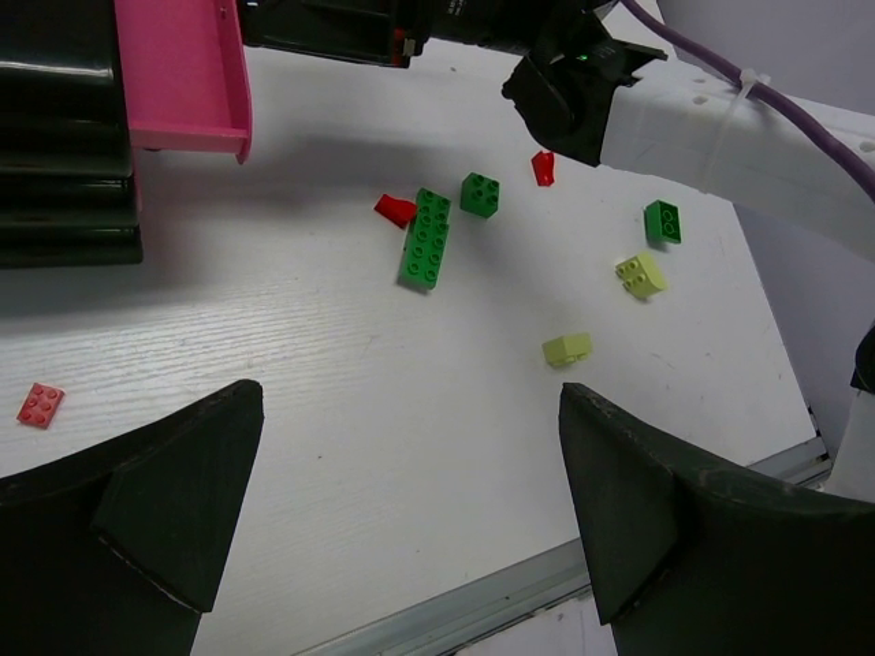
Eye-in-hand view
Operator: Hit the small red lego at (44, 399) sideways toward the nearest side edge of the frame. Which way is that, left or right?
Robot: left
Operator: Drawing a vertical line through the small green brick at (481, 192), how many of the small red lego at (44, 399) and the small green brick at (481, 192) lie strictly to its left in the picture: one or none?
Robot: one
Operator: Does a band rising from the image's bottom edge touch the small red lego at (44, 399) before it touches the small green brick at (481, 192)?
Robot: yes
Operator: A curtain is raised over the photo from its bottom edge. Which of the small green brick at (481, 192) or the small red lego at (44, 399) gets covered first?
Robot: the small red lego
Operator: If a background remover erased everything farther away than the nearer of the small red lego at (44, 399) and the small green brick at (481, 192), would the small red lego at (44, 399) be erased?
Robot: no
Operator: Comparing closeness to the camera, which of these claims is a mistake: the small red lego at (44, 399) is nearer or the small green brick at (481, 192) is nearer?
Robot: the small green brick is nearer
